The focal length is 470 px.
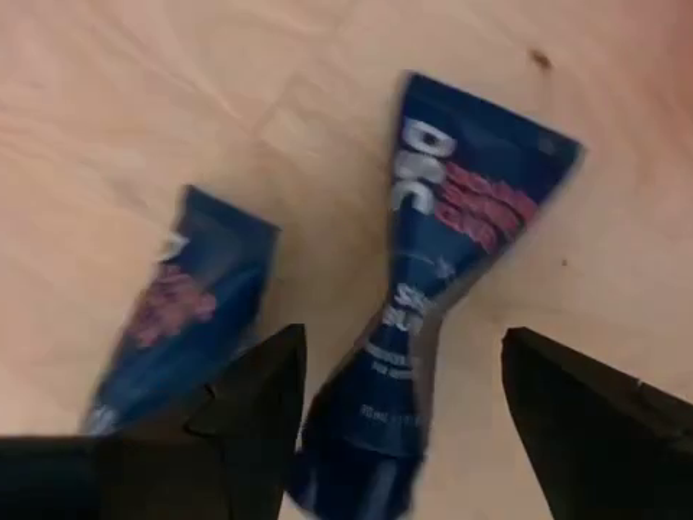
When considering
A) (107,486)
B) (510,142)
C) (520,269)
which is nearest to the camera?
(107,486)

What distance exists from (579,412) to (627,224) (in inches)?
2.95

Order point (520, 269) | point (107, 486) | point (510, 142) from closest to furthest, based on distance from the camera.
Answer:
point (107, 486) → point (510, 142) → point (520, 269)

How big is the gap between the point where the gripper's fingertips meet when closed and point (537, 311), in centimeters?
4.6

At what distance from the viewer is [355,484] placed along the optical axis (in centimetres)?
9.6

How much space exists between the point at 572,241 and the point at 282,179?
0.080 metres

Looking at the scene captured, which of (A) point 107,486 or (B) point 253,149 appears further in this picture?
(B) point 253,149

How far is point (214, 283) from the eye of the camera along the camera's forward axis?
105 millimetres

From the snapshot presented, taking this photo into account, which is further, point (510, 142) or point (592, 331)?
point (592, 331)

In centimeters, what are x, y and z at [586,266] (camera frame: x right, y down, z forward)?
(6.6, 0.2, 12.7)

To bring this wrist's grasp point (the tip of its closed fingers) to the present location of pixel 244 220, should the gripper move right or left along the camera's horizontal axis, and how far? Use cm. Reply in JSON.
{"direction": "left", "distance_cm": 3.7}

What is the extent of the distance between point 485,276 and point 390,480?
6.0 centimetres

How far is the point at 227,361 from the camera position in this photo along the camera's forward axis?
4.27 inches

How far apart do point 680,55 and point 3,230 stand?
0.609 ft

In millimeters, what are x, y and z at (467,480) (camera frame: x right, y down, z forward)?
(36, 66, 139)

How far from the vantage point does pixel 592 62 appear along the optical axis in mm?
118

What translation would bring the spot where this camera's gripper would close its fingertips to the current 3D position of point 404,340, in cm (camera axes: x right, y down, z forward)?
(-0.1, -0.3, -1.2)

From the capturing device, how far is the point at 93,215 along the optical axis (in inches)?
5.03

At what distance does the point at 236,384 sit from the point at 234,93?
8.0cm

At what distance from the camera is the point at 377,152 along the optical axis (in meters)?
0.123

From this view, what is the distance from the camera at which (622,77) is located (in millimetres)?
119

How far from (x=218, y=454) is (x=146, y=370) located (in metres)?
0.054

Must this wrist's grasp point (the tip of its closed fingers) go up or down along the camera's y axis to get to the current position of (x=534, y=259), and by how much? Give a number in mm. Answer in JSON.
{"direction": "up", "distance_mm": 20}

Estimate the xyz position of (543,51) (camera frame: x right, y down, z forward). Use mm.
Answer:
(50, -53, 118)

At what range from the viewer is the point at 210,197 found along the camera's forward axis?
0.378ft

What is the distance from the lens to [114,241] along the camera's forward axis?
0.423 feet
